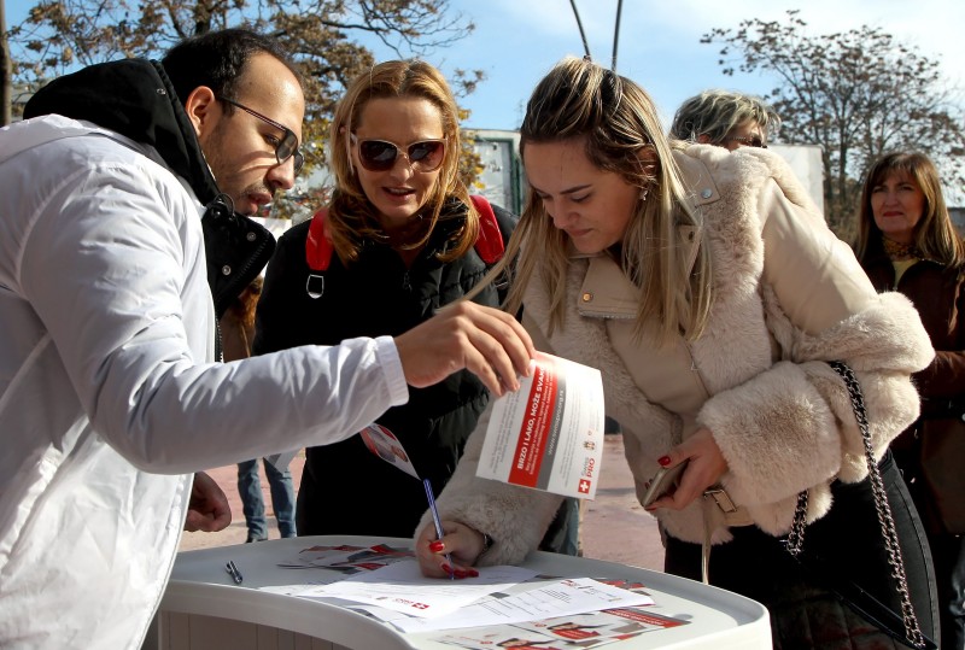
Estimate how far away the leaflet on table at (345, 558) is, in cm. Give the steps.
Opposite edges: (294, 559), (413, 557)
Physical size ≈ 24.0 cm
Size in pixels = sqrt((413 - 294)^2 + (559 - 557)^2) = 119 px
Focal length ≈ 1040 px
Distance = focal length * physical size / size in pixels = 1040 * 24.0 / 119 = 209.7 cm
